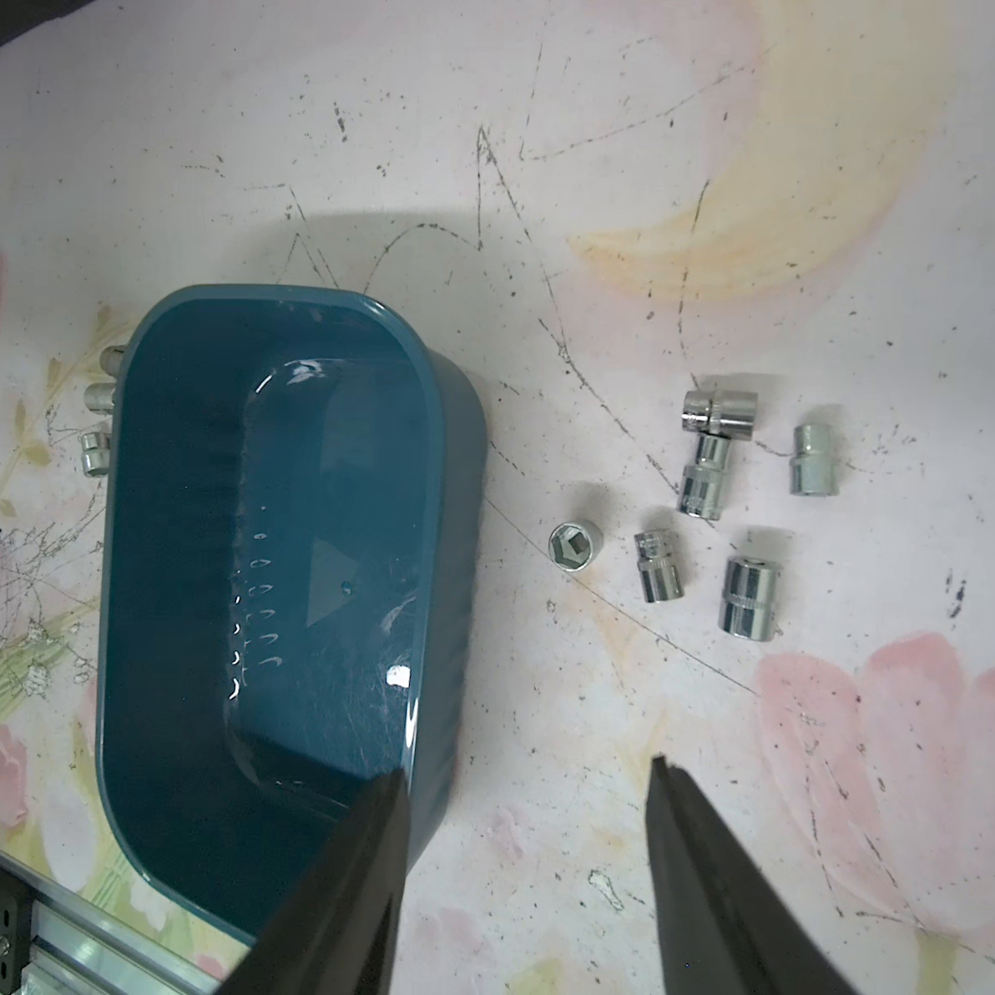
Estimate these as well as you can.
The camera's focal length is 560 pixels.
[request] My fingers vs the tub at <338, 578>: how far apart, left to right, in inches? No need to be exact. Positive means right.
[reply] -4
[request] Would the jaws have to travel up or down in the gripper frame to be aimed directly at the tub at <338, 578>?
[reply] down
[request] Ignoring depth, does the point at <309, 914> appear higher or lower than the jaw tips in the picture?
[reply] lower
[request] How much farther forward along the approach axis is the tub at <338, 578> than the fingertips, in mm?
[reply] 172
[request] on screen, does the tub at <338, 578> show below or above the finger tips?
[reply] above
